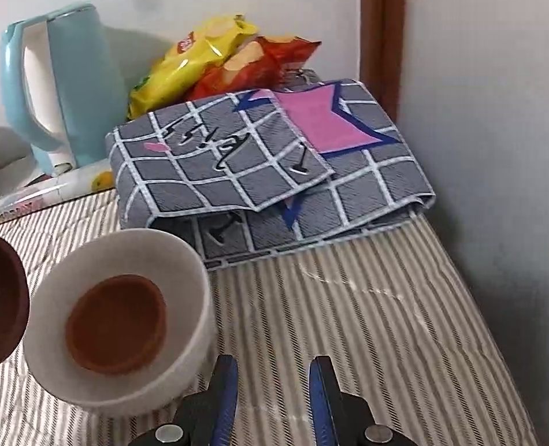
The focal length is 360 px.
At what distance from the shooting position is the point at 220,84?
0.354 meters

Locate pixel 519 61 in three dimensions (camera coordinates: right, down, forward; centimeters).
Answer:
(23.1, -16.6, 25.7)

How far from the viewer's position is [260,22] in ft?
1.540

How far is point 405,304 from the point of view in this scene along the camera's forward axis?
24.0 centimetres

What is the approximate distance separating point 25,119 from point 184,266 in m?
0.243

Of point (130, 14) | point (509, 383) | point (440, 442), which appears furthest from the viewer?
point (130, 14)

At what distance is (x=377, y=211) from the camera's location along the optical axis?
27.0cm

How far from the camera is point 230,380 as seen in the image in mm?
99

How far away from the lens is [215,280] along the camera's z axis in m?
0.263

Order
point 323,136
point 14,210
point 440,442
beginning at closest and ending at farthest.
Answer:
point 440,442
point 323,136
point 14,210

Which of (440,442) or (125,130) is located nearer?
(440,442)

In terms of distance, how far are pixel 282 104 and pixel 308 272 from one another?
0.533ft

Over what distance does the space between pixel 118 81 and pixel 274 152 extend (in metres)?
0.232

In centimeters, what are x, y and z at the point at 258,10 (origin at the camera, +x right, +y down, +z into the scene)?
(-2.3, -31.5, 45.6)

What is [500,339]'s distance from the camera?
1.165ft

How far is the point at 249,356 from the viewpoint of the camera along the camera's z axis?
0.709ft

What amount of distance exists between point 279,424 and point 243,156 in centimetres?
22.0

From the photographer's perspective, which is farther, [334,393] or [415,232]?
[415,232]

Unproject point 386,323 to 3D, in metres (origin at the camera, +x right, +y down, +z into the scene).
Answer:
(0.077, 0.067, 0.228)

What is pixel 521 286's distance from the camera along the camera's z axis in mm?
315

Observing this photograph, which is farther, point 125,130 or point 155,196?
point 125,130

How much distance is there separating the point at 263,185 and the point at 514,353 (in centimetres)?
34.0

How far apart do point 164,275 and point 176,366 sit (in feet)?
0.260
